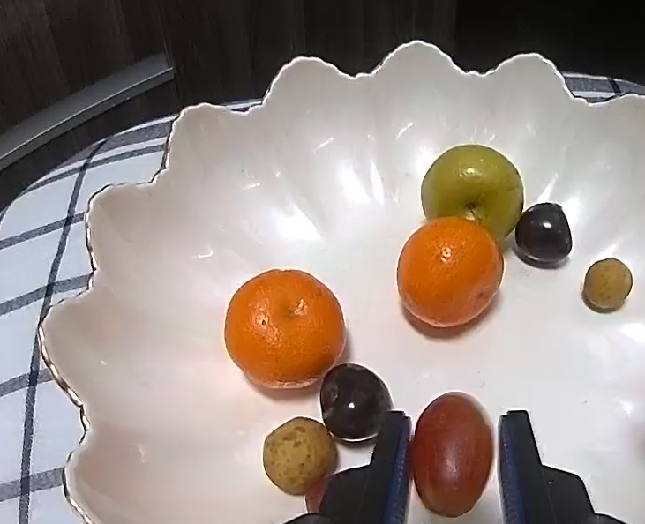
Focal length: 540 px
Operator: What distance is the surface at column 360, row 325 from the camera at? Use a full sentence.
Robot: Seen from the camera, the surface at column 360, row 325 lies at a depth of 23.1 cm.
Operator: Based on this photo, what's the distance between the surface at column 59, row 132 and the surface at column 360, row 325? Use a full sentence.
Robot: The distance from the surface at column 59, row 132 to the surface at column 360, row 325 is 46.9 cm.
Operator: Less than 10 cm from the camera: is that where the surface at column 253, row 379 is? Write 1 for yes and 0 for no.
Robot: 0
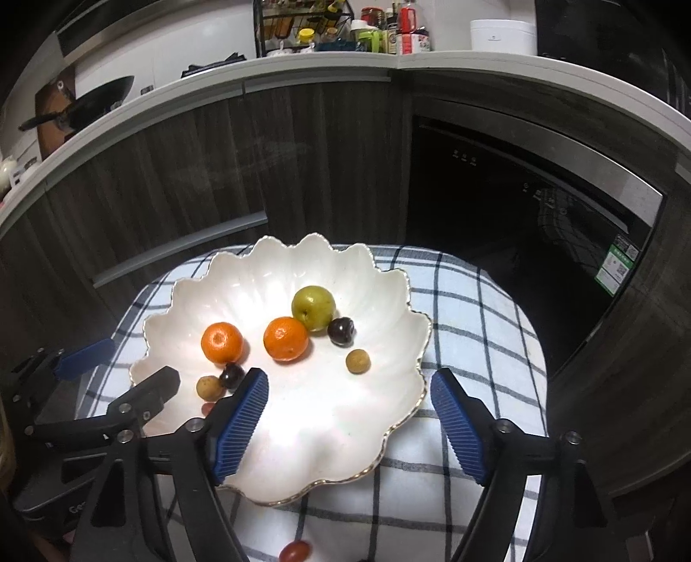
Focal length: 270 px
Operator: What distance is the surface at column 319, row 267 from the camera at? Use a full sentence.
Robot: Seen from the camera, the surface at column 319, row 267 lies at a depth of 31.2 cm.
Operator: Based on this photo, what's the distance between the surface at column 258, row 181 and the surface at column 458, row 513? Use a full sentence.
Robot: The distance from the surface at column 258, row 181 to the surface at column 458, row 513 is 69.4 cm.
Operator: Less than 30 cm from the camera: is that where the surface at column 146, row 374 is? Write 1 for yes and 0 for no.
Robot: 1
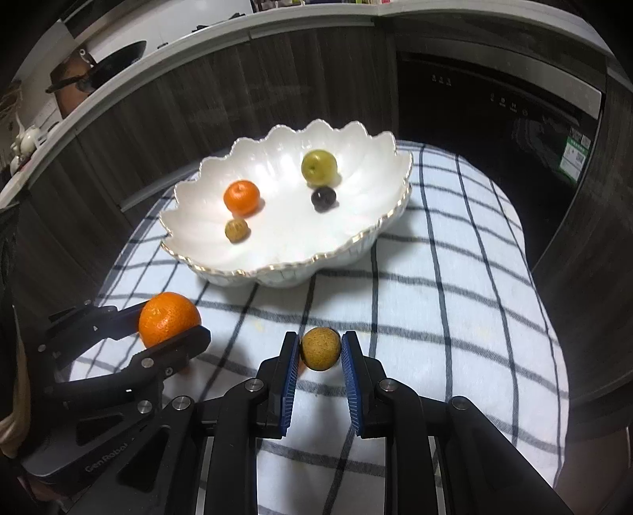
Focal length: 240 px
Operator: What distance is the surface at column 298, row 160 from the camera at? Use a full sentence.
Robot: Seen from the camera, the surface at column 298, row 160 lies at a depth of 33.1 cm.
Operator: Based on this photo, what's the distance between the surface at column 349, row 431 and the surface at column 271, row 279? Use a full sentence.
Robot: The distance from the surface at column 349, row 431 to the surface at column 271, row 279 is 11.9 cm.
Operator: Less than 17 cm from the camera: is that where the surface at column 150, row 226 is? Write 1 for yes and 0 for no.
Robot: 0
